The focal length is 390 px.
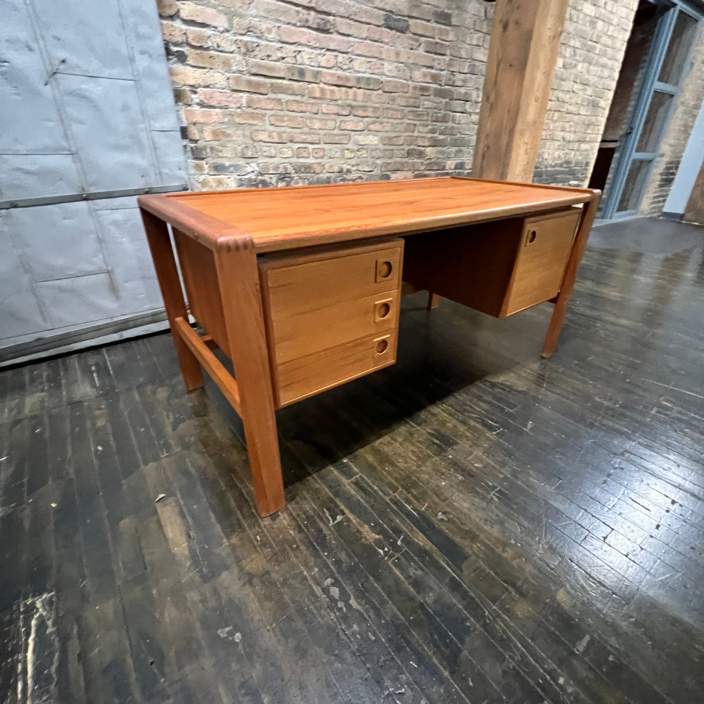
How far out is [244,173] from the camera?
6.14 ft

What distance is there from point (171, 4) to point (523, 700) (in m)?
2.31

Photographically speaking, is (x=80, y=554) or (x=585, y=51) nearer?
(x=80, y=554)

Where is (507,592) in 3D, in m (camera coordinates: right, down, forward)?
(0.33, 0.52, 0.84)

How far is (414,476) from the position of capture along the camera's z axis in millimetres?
1122

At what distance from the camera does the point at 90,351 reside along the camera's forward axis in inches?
68.6

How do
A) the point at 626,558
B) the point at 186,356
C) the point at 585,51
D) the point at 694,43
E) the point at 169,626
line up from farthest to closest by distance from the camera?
the point at 694,43
the point at 585,51
the point at 186,356
the point at 626,558
the point at 169,626

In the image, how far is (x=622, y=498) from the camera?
106cm

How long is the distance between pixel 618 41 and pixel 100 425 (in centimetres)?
469

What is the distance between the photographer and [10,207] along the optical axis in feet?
4.61

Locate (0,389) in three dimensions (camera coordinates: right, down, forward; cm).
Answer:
(-133, 14, 147)

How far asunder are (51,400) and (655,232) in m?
5.20

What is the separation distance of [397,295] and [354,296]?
14cm

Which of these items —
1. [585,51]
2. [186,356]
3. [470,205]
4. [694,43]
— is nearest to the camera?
[470,205]

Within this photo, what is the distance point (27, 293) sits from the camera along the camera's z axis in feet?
5.06

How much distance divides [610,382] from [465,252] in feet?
2.64

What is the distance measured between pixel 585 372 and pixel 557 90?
272 centimetres

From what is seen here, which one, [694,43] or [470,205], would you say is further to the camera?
[694,43]

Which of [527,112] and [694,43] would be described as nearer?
[527,112]

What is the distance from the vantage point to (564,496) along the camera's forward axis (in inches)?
41.9

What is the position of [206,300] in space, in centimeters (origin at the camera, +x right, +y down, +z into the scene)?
(-40, -14, 108)

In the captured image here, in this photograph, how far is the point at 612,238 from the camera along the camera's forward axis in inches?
149

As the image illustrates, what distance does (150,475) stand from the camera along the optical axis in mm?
1105
